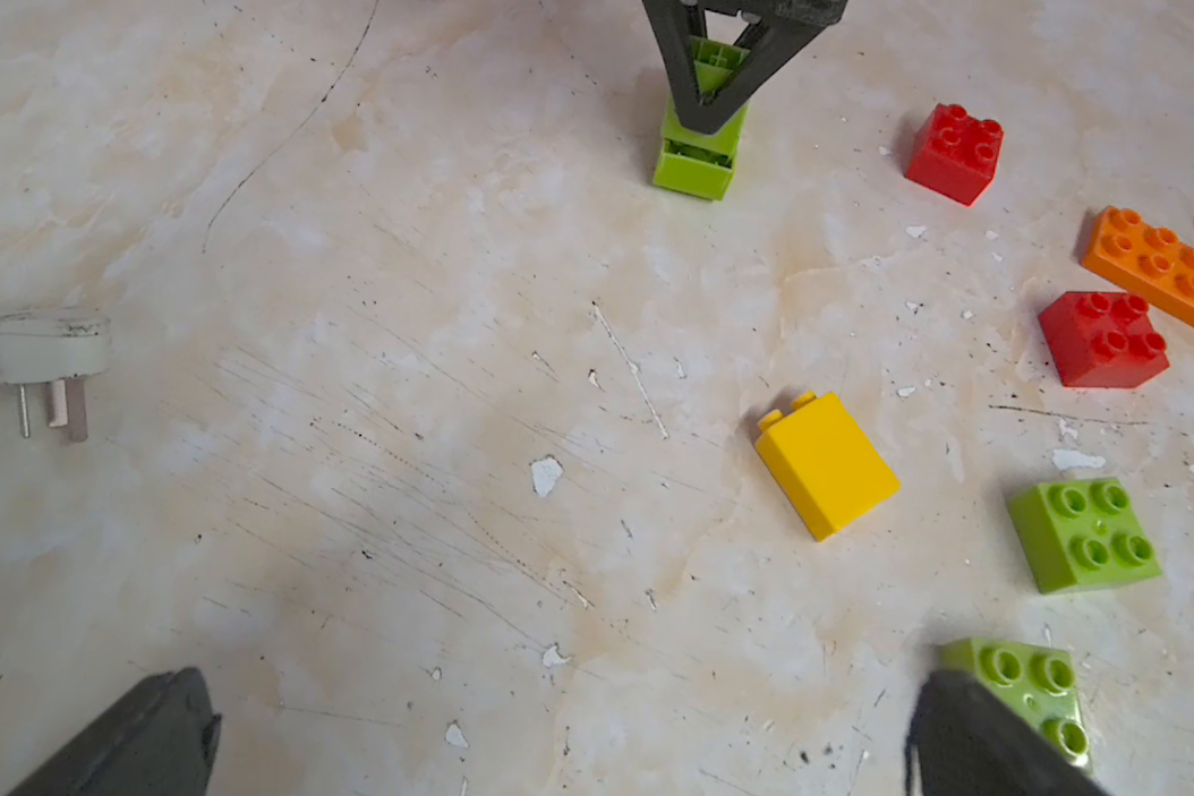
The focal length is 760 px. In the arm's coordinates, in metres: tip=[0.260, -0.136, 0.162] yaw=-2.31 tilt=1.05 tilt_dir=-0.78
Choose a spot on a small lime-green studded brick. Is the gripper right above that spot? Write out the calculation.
Small lime-green studded brick: at (1085, 545)
Spot straight below the gripper: (514, 772)
Offset right in the picture ≈ 0.187 m
Offset up in the picture ≈ 0.059 m
Picture right, in the arm's axes = (cos(yaw), sin(yaw)) = (cos(-2.31), sin(-2.31)) = (-0.674, -0.739)
Picture up, in the arm's axes = (-sin(yaw), cos(yaw)) = (0.739, -0.674)
Move = offset right · picture right + offset up · picture up = 0.187 · (-0.674, -0.739) + 0.059 · (0.739, -0.674) = (-0.082, -0.178) m
Target = tip + move = (0.260, -0.136) + (-0.082, -0.178) = (0.178, -0.314) m
Distance to move = √((-0.082)² + (-0.178)²) = 0.196 m
Lined up (within 0.02 m)? 0.196 ≥ 0.02, so no
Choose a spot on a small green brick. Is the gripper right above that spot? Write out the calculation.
Small green brick: at (1025, 676)
Spot straight below the gripper: (514, 772)
Offset right in the picture ≈ 0.155 m
Offset up in the picture ≈ 0.023 m
Picture right, in the arm's axes = (cos(yaw), sin(yaw)) = (cos(-2.31), sin(-2.31)) = (-0.674, -0.739)
Picture up, in the arm's axes = (-sin(yaw), cos(yaw)) = (0.739, -0.674)
Move = offset right · picture right + offset up · picture up = 0.155 · (-0.674, -0.739) + 0.023 · (0.739, -0.674) = (-0.087, -0.130) m
Target = tip + move = (0.260, -0.136) + (-0.087, -0.130) = (0.173, -0.266) m
Distance to move = √((-0.087)² + (-0.130)²) = 0.156 m
Lined up (within 0.02 m)? 0.156 ≥ 0.02, so no
